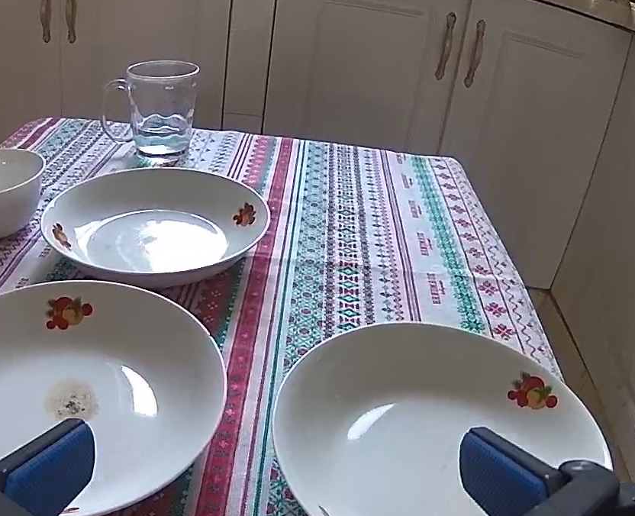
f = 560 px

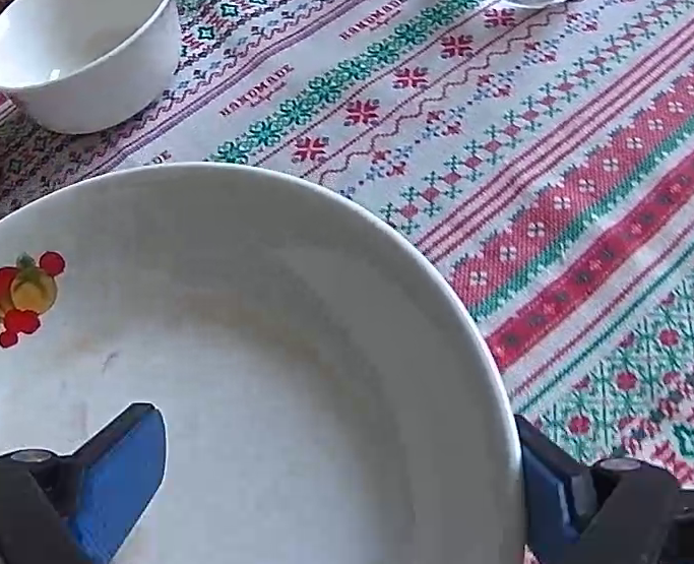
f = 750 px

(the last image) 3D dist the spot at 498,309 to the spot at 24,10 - 29.0 centimeters
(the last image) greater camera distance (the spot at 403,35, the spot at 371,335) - The spot at 403,35
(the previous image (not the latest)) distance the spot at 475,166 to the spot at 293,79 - 43.3 centimeters
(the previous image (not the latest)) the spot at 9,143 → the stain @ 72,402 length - 46.5 centimeters
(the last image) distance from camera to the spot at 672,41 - 30.7 centimeters
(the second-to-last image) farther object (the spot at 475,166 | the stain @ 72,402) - The spot at 475,166
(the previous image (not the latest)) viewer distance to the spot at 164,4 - 104.1 centimeters
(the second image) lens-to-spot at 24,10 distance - 36.1 centimeters
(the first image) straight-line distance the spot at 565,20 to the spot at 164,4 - 81.8 centimeters
